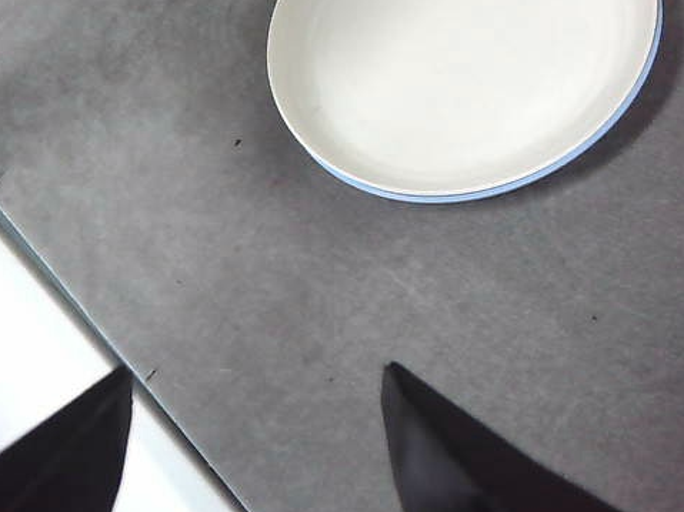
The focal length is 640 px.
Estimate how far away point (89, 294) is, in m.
0.429
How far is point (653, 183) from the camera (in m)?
0.310
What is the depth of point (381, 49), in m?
0.391
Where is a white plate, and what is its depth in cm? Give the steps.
Position in the image: (463, 37)
Opposite edges: (269, 47), (656, 47)
Apparent size = 656 - 269 = 387 px
Physical size ≈ 20.4 cm
Depth = focal length * physical size / apparent size = 640 * 20.4 / 387 = 33.7 cm
